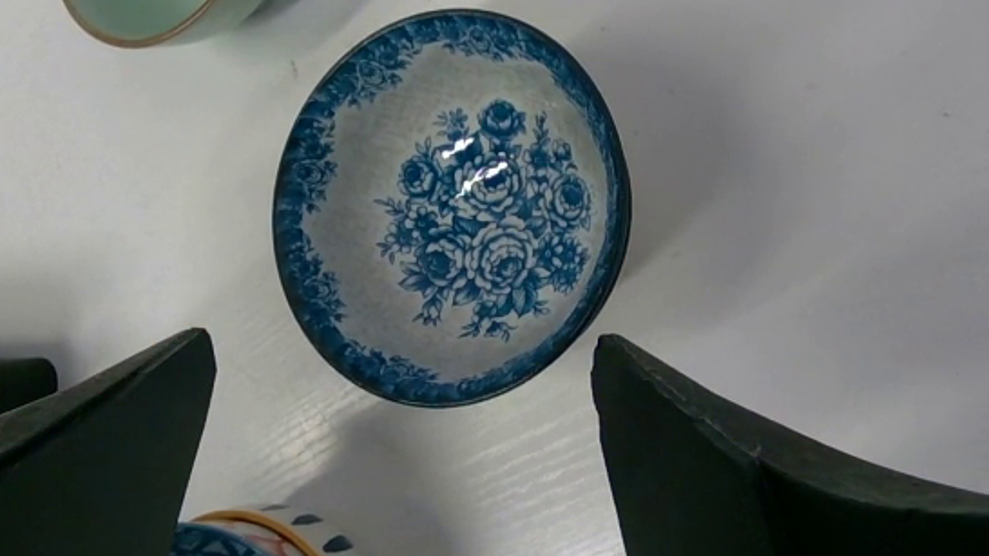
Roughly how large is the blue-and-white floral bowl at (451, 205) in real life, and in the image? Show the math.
Real size ≈ 11.7 cm
Opposite edges: (451, 11), (451, 404)
Size in the image = 404 - 11 = 393 px
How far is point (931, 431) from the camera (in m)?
0.22
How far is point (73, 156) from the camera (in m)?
0.40
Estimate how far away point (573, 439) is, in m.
0.27
